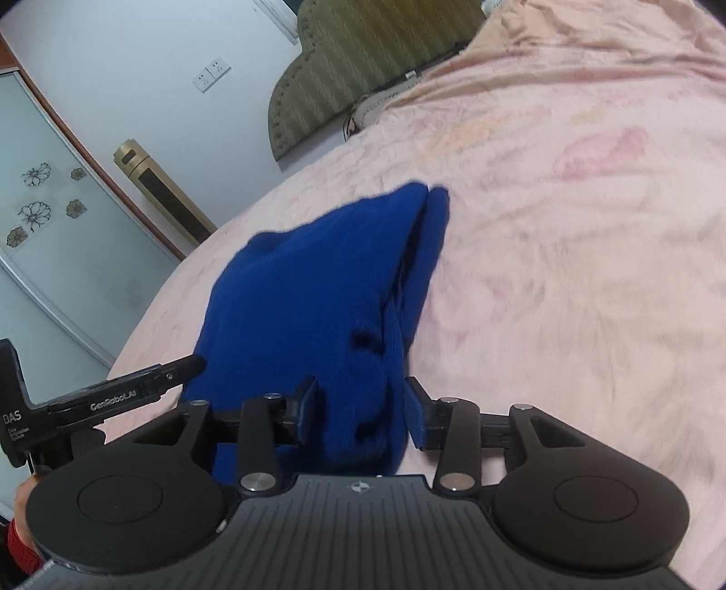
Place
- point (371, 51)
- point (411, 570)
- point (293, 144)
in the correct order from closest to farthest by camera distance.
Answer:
1. point (411, 570)
2. point (371, 51)
3. point (293, 144)

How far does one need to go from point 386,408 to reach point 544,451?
82mm

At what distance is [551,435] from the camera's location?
0.241 ft

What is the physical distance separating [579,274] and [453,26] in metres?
1.542

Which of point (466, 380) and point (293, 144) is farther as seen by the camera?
point (293, 144)

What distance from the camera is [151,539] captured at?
3.6 centimetres

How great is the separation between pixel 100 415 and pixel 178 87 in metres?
1.604

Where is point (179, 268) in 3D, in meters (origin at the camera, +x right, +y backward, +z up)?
(-0.509, -0.869, 0.101)

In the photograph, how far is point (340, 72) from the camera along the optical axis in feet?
3.894

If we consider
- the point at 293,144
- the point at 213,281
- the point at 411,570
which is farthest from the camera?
the point at 293,144

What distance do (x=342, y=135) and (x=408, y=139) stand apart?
1.102 metres

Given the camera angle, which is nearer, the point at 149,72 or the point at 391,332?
the point at 391,332

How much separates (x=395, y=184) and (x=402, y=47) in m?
1.256

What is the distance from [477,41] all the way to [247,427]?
78.4cm

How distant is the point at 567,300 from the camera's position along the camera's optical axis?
13.7cm

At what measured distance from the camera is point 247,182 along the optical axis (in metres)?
1.478

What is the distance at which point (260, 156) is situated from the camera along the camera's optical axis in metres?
1.409

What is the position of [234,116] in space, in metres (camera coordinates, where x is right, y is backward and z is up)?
(-0.555, -1.285, 0.845)

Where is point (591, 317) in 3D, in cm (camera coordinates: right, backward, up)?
(10.3, -12.3, -0.6)

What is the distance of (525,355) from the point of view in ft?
0.443

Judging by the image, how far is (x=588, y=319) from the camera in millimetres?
123

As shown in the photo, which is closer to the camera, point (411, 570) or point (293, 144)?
point (411, 570)

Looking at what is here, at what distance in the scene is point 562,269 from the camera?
0.490ft
